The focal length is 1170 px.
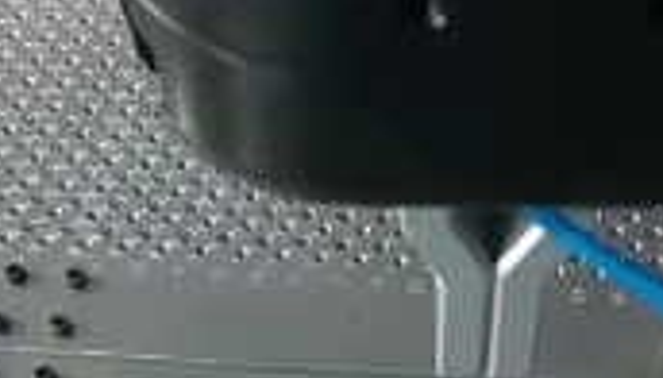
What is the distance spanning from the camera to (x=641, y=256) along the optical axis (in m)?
0.586

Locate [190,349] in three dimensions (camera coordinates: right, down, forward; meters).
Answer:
(-0.066, 0.075, 0.551)

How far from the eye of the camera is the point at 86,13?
0.738 metres

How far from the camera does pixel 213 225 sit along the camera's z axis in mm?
608

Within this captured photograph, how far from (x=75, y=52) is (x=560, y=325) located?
0.337 meters

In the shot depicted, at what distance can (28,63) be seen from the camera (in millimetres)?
705

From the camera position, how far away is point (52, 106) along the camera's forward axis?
67.8cm

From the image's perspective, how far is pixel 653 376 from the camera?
1.747ft

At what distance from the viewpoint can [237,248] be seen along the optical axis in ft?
1.956

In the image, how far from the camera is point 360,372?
54.0 cm

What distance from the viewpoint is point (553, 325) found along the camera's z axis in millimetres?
555

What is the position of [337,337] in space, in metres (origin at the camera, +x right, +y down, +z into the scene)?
(0.003, 0.071, 0.554)

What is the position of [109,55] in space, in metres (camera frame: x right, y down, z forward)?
(-0.129, -0.077, 0.707)
